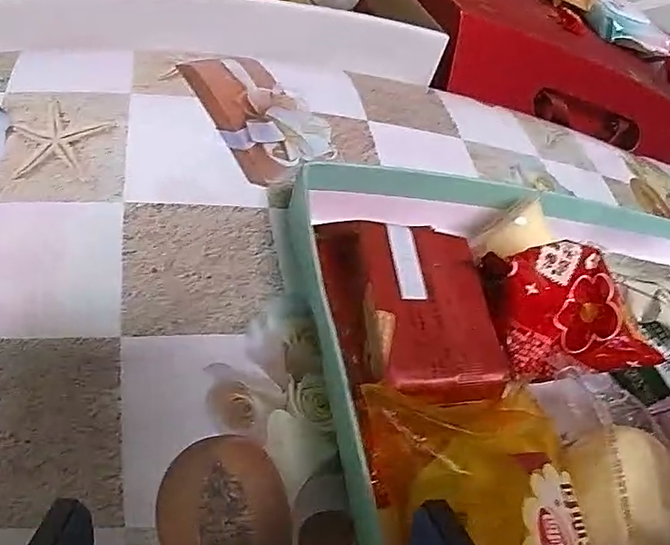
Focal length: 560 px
Operator: Can you tell how far the spot at pixel [347, 280] is from the camera? In cm, please. Digits only.
Robot: 18.5
Operator: What distance separates the spot at pixel [495, 361] from the camera? In cm, please. Digits only.
Robot: 16.5
Operator: What's the distance from my viewpoint to the spot at pixel [237, 108]? In cm, please. Digits only.
Robot: 26.4
Operator: Find out if the spot at pixel [324, 129] is farther than 50 centimetres from the camera
(Y/N)
Robot: N.
Operator: How far does the camera sit from the spot at pixel [452, 504]? In cm, please. Digits only.
Robot: 12.9
